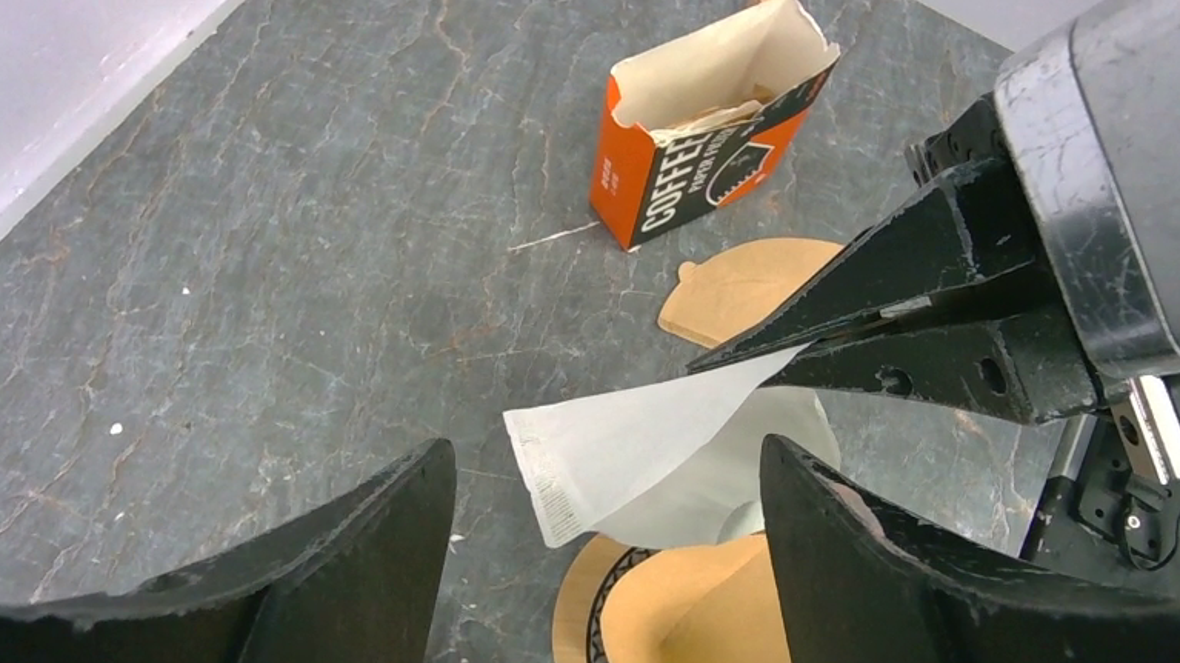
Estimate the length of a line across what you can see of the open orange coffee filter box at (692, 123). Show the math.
Real size ≈ 16.1 cm
Edges: (594, 170), (839, 54)
Apparent size = sqrt((839 - 594)^2 + (170 - 54)^2) = 271 px
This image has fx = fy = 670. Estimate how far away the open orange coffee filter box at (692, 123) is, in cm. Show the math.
Depth = focal length * real size / apparent size = 670 * 16.1 / 271 = 39.8 cm
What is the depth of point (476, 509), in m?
0.422
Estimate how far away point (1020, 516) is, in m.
0.456
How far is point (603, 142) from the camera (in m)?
0.405
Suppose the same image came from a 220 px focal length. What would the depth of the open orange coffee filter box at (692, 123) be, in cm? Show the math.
Depth = focal length * real size / apparent size = 220 * 16.1 / 271 = 13.1 cm
